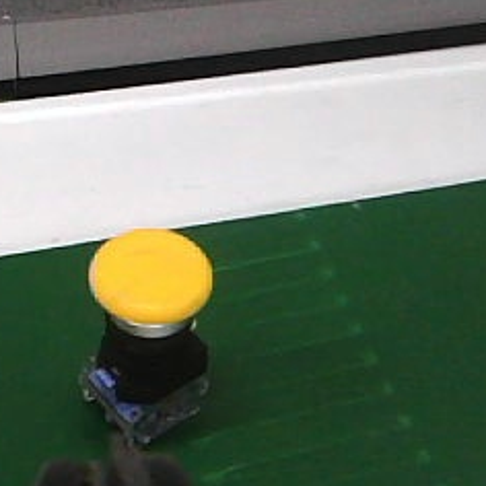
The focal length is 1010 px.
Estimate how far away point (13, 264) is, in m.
0.410
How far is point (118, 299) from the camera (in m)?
0.302
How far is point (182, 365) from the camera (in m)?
0.332
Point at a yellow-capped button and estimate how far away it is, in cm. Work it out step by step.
Pixel: (149, 276)
Endpoints: (89, 276), (211, 276)
Span in pixels = 211 - 89 = 122 px
Real span ~ 3.7 cm
Depth = focal length * real span / span in pixels = 1010 * 3.7 / 122 = 30.6 cm
